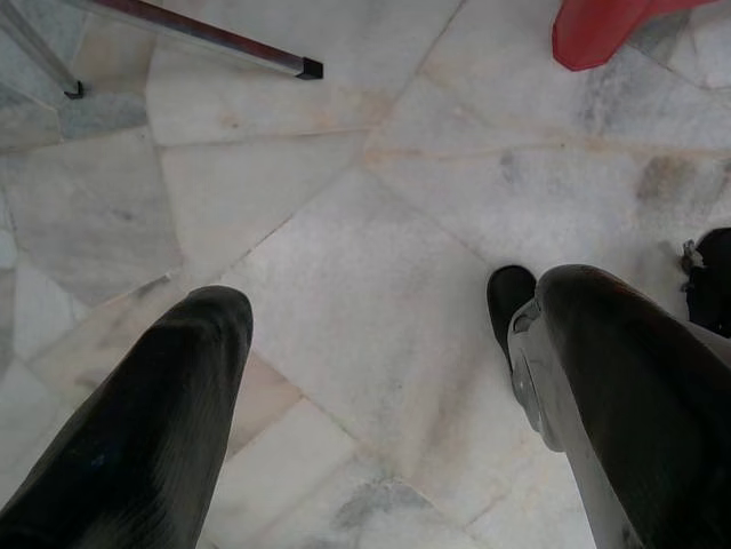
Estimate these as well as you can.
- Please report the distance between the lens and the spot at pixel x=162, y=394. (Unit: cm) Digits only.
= 6.2
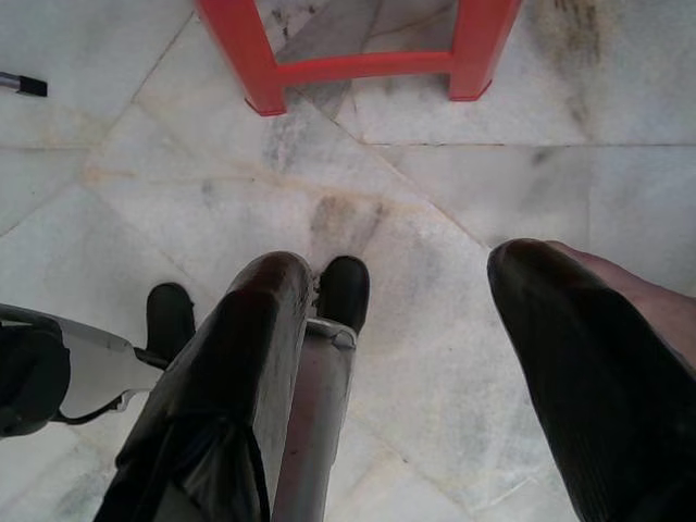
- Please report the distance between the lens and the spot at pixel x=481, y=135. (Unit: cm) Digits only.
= 62.5
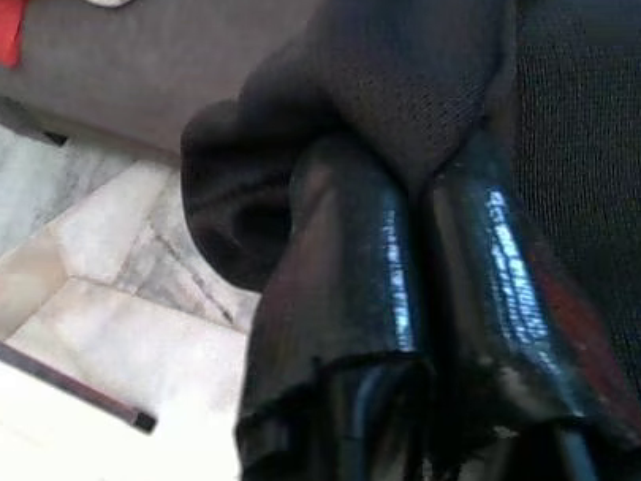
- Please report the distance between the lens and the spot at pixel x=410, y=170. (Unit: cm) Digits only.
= 7.2
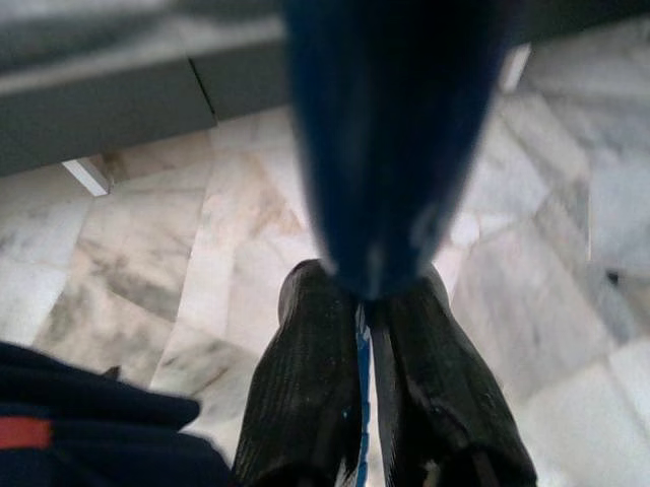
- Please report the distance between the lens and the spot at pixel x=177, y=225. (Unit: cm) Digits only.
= 100.4
